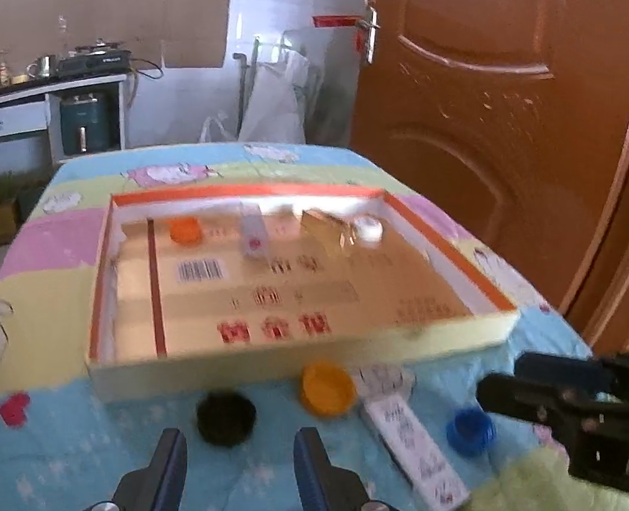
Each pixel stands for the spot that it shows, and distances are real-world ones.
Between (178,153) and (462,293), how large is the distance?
487 mm

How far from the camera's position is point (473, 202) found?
78.5 cm

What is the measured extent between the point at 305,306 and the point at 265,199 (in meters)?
0.163

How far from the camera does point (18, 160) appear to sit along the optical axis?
4.872ft

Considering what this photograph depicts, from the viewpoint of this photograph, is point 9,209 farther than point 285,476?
Yes

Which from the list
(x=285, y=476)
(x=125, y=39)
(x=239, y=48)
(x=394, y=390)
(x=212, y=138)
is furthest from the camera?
(x=239, y=48)

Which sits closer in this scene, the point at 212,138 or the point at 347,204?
the point at 347,204

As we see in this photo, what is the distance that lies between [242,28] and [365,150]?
1320 millimetres

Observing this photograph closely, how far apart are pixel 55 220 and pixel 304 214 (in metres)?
0.265

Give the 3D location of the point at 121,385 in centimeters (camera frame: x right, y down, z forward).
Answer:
(-9.6, 6.3, 16.5)

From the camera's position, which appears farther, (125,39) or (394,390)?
(125,39)

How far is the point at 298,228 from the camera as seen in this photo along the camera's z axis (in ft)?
1.240

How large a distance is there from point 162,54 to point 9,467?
2.139 m

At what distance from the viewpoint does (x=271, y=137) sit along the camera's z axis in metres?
1.529

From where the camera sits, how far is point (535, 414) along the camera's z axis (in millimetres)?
132

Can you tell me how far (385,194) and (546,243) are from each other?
1.294ft

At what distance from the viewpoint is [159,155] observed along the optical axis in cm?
57.9

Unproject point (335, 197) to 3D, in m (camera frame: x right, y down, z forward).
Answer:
(0.025, -0.065, 0.426)

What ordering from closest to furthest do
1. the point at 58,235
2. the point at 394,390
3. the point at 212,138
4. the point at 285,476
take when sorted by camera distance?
the point at 285,476, the point at 394,390, the point at 58,235, the point at 212,138

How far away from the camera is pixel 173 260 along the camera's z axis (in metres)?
0.290

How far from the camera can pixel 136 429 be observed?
6.34 inches

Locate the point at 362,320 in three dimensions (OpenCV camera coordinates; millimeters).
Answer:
(35, 45, 271)

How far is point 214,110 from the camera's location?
1.983m
